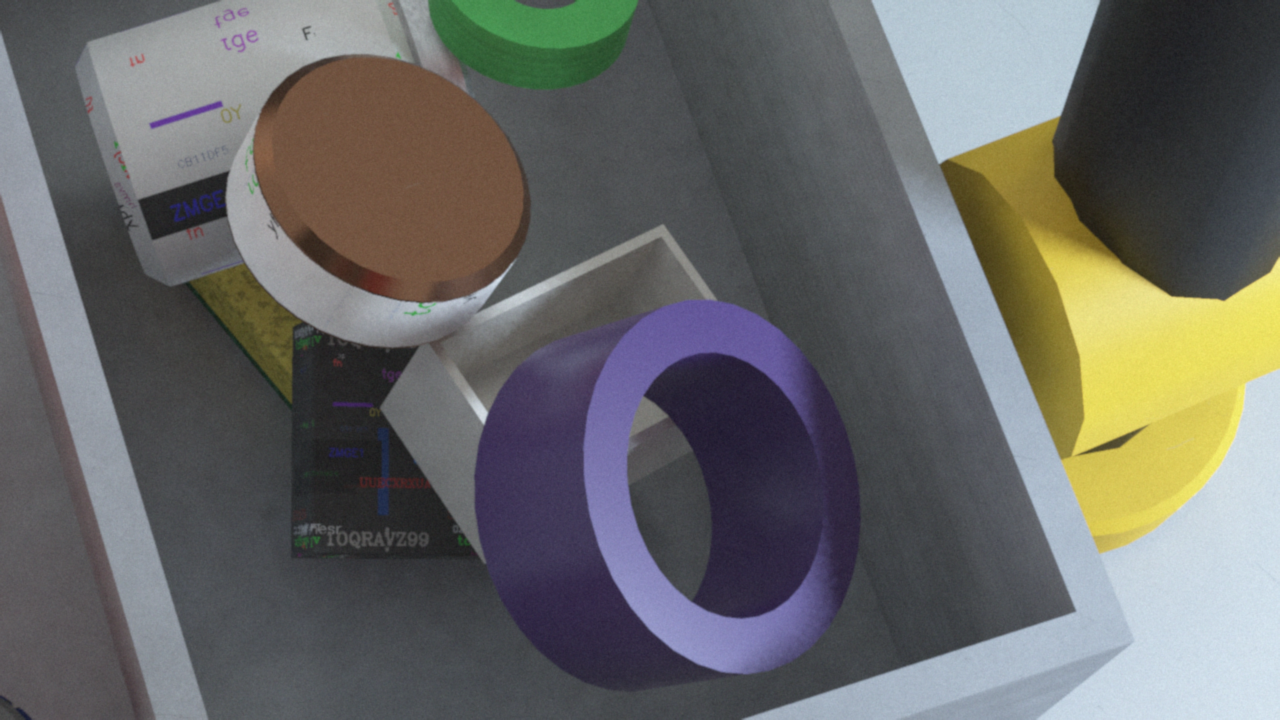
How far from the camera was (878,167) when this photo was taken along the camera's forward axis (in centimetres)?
79.3

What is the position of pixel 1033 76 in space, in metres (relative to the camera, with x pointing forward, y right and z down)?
(0.992, 0.146, -0.105)

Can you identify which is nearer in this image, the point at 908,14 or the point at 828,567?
the point at 828,567

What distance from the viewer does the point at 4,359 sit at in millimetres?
898

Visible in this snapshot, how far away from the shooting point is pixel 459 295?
76.0cm

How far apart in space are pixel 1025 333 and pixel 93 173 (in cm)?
33.1

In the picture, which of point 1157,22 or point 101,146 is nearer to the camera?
point 1157,22

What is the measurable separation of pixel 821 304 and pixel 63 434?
252mm

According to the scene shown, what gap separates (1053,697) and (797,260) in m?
0.18

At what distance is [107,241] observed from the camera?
0.91m

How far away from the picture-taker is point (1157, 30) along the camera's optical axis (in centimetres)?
70.0

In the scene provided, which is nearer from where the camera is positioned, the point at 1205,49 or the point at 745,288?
the point at 1205,49

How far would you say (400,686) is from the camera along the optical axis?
0.88m

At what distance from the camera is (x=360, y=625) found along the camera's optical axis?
2.888 feet

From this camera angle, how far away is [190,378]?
0.90 m

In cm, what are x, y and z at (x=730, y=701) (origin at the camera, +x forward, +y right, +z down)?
(88.9, 3.0, 11.4)

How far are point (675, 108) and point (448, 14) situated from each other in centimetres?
17.3

